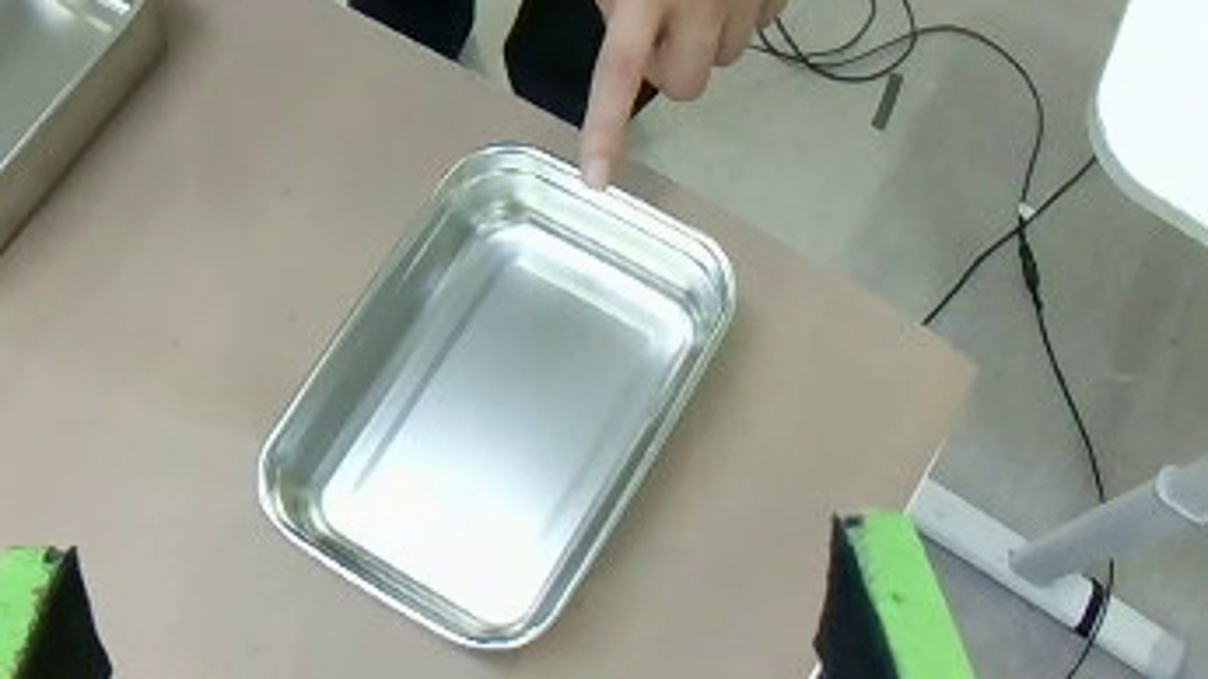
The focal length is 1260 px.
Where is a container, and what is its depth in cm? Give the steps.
Location: (498, 390)
Edges: (374, 592), (622, 195)
Size in the image = √((622 - 374)² + (592 - 195)²) = 468 px
True size ≈ 18.9 cm
Distance from the camera = focal length · true size / size in the image = 1260 · 18.9 / 468 = 50.9 cm
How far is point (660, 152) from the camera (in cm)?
158.1
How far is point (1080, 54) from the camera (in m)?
1.589
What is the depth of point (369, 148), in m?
0.575
